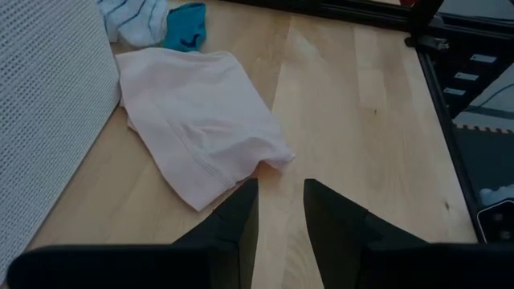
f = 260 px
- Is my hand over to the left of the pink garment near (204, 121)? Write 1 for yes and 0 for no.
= 0
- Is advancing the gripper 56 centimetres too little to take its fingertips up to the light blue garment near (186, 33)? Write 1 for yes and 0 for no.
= 0
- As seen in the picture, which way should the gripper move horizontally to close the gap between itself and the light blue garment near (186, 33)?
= left
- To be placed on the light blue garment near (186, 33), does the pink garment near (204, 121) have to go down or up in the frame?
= up
